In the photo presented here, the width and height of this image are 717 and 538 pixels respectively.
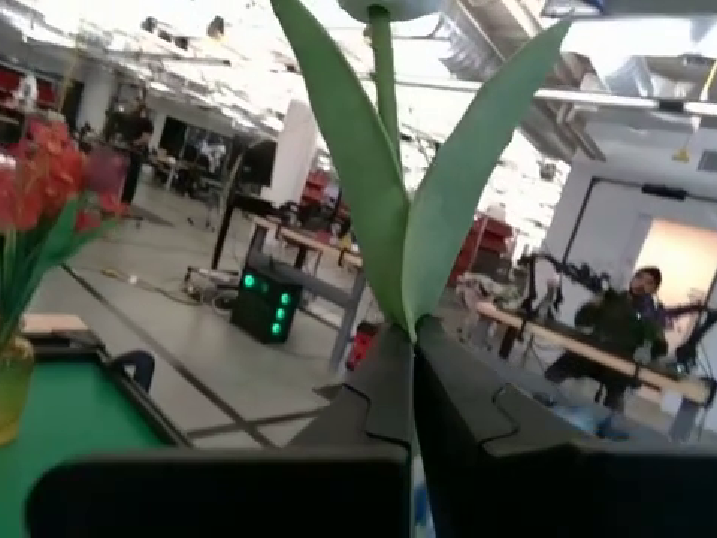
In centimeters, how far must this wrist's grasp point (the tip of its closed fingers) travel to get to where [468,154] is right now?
4.6

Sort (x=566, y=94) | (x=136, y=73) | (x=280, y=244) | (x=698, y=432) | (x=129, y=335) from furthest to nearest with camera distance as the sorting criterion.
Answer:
(x=136, y=73) > (x=280, y=244) > (x=566, y=94) > (x=129, y=335) > (x=698, y=432)

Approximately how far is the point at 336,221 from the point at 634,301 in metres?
2.307

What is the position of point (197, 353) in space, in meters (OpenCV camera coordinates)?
(-1.022, 0.536, 3.072)

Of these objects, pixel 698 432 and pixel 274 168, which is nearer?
pixel 698 432

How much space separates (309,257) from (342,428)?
12.953 ft

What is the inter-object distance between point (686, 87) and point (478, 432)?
4.410 m

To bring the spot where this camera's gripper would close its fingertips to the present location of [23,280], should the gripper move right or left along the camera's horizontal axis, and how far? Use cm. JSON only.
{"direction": "left", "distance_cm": 34.3}

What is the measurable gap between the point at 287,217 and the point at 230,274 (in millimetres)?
813

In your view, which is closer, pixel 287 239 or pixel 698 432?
pixel 698 432

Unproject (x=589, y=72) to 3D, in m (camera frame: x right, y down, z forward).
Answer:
(1.724, -1.468, 3.625)

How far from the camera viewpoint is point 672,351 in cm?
272.2

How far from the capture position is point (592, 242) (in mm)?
3425

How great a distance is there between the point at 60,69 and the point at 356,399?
569.7 cm

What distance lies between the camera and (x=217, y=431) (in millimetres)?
2254

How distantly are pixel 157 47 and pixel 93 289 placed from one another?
2719mm

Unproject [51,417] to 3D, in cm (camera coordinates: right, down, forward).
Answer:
(-37.0, 17.9, 57.7)

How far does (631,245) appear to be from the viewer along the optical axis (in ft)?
10.802

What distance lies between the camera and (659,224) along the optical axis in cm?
321.1

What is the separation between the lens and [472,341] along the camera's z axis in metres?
3.222

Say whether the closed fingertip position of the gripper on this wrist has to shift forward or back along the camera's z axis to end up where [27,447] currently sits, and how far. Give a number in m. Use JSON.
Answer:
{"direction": "forward", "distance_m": 0.405}

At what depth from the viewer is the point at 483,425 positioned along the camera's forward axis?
0.063 meters

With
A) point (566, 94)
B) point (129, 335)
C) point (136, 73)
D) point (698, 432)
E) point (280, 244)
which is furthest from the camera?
point (136, 73)

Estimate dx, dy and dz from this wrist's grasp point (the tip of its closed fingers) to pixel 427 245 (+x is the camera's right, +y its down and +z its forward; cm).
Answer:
(0.7, -2.3, 0.1)

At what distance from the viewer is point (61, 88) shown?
4630mm

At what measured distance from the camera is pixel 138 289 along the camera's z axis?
12.824 feet

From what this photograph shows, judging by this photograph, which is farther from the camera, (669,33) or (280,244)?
(280,244)
